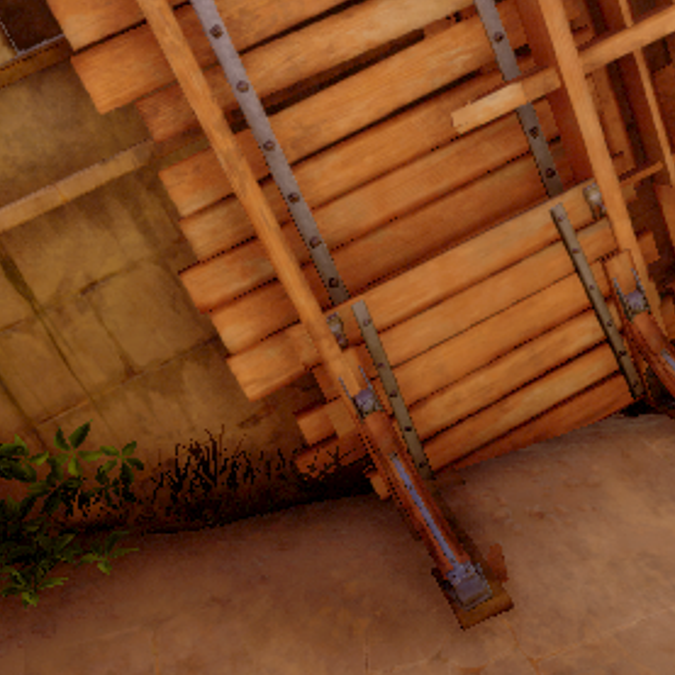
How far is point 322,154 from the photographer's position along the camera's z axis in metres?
4.65

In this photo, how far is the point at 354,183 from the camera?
4735 mm

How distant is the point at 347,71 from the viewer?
15.4 ft

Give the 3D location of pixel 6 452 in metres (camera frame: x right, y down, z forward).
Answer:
(-1.98, 0.69, 4.91)

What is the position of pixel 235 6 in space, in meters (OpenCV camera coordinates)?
(-0.55, -1.83, 4.34)

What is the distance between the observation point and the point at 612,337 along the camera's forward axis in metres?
5.05

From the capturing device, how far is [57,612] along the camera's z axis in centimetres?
454

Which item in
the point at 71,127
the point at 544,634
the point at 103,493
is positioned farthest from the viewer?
the point at 103,493

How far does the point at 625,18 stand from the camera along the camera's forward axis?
457cm

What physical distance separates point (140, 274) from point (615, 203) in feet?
9.73

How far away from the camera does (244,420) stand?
5.19 m

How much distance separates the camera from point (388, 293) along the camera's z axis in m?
4.68

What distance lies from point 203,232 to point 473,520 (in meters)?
2.31

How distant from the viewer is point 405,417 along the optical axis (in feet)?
16.1

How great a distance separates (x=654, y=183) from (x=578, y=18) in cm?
123

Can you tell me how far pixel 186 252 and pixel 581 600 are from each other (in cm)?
297

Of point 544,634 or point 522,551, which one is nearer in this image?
point 544,634

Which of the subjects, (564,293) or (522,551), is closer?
(522,551)

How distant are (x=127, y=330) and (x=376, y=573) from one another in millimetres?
2084

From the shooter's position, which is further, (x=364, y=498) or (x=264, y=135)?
(x=364, y=498)

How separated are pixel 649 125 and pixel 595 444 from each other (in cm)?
209

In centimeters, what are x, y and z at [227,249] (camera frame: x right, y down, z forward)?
(-63, -52, 472)

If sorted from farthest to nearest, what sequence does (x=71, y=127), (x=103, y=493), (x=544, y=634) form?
(x=103, y=493) → (x=71, y=127) → (x=544, y=634)
